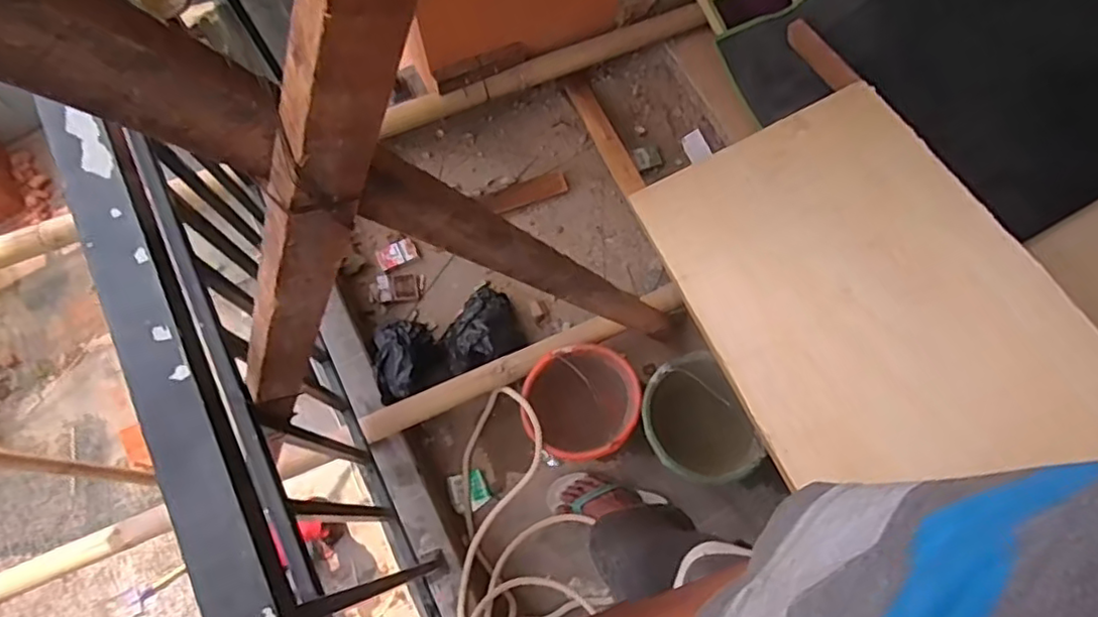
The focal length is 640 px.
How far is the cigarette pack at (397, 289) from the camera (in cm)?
155.9
